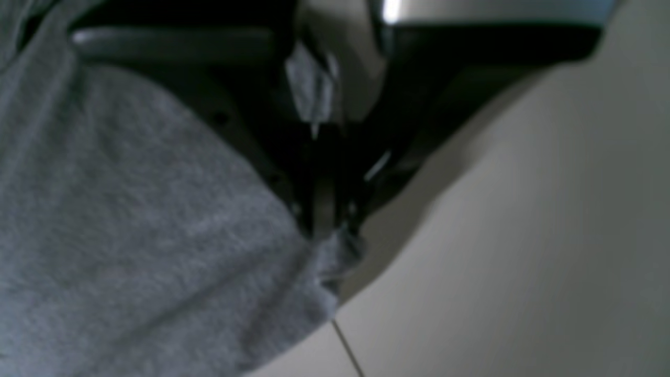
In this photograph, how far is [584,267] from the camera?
11.2cm

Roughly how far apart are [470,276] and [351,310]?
0.054 meters

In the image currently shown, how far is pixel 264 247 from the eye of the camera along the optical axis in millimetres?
133

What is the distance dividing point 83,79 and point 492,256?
0.215 metres

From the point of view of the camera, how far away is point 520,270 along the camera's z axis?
0.116m

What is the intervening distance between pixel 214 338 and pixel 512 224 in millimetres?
145

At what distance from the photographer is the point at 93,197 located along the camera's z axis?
0.469ft

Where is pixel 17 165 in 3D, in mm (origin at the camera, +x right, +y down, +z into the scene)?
(-168, -12, 143)

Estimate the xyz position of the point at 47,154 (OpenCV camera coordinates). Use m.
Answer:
(-0.150, -0.017, 0.145)

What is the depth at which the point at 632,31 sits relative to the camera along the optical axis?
0.355 feet

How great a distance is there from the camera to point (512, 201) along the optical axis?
115 mm

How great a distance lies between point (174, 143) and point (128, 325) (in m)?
0.095

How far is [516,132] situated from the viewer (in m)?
0.115

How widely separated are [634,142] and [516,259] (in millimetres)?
66

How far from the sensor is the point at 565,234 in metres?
0.113

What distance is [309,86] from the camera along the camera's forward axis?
0.131m

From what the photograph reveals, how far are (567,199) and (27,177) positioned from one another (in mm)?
258

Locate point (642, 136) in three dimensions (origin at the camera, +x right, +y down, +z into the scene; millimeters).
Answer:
(124, -21, 109)
